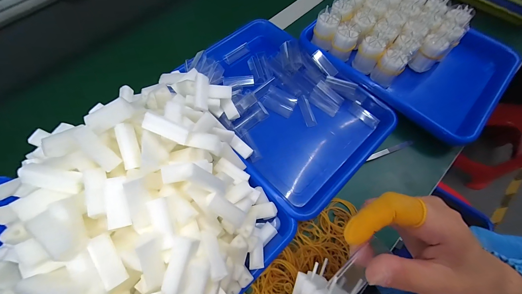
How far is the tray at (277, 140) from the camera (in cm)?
39.2
